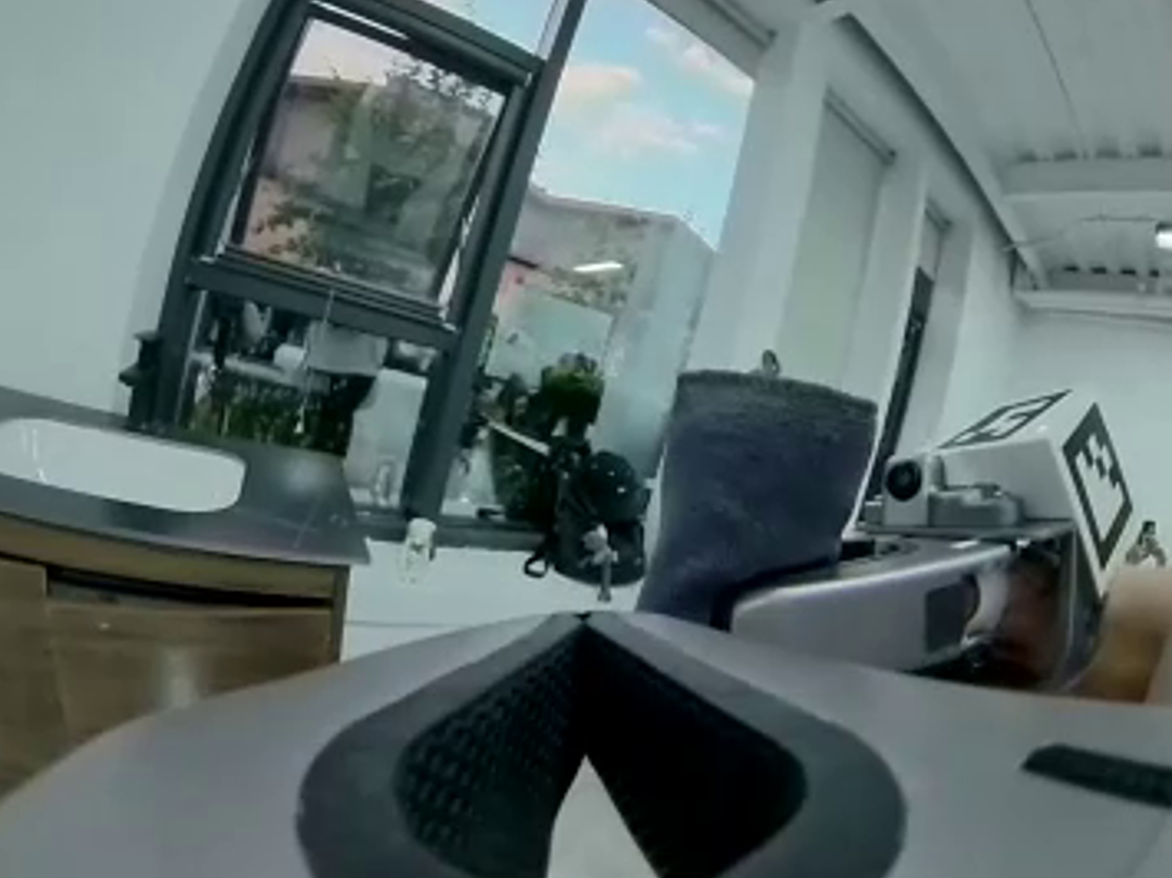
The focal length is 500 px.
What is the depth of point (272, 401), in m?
1.315
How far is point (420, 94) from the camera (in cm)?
134.8
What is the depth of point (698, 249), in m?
1.910
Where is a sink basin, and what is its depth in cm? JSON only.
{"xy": [156, 460], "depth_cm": 70.5}
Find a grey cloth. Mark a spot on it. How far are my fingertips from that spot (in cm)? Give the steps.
Where the fingertips would meet: at (612, 602), depth ≈ 11.0 cm
Grey cloth: at (764, 457), depth ≈ 13.0 cm
Forward = object depth - fingertip depth = 13.0 - 11.0 = 2.0 cm
Right of the fingertips ≈ 4.3 cm
Down from the fingertips ≈ -3.1 cm
Total distance = √(forward² + right² + down²) = √(2.0² + 4.3² + (-3.1)²) = 5.7 cm
